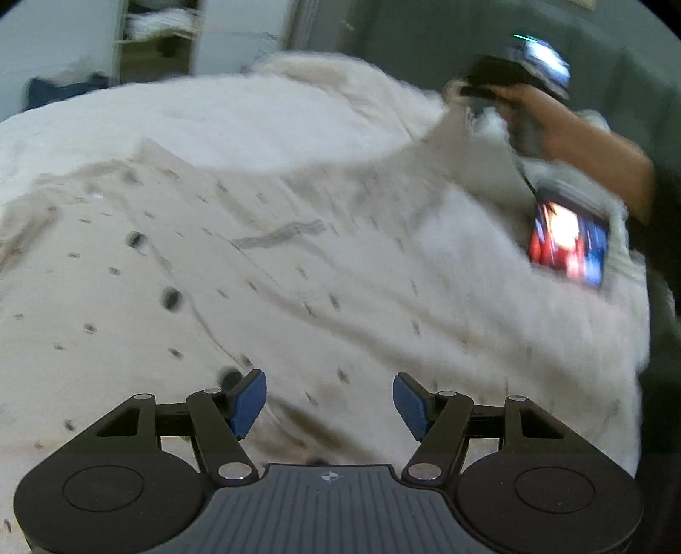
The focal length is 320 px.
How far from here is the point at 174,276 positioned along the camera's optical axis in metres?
0.231

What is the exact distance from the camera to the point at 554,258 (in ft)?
1.501

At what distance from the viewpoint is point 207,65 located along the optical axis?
1297 millimetres

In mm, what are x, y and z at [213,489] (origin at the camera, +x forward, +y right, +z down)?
(57, -25, 40)

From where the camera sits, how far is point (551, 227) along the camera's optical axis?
445 mm

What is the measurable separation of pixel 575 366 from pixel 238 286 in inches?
15.16

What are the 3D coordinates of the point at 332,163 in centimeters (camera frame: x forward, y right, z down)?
(48.6, 0.5, -22.9)

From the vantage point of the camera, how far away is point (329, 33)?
1.334 meters

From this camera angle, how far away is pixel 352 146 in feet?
1.899

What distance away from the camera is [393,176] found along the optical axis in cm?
51.6

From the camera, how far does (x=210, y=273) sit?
9.62 inches

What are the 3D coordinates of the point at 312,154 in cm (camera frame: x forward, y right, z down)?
(49.7, -2.9, -25.0)

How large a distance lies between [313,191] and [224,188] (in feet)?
0.368

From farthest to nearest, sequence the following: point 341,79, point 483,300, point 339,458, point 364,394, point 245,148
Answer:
point 341,79 → point 245,148 → point 483,300 → point 364,394 → point 339,458

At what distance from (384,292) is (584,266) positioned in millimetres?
469

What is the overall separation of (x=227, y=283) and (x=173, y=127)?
441 mm

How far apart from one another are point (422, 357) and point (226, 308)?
158 millimetres

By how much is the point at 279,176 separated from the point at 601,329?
0.549m

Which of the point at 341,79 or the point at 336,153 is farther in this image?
the point at 341,79

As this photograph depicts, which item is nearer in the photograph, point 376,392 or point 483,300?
point 376,392

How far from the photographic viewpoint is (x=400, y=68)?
1.054 meters

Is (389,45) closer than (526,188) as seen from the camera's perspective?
No

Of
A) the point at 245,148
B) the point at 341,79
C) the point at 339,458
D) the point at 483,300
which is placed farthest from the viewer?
the point at 341,79
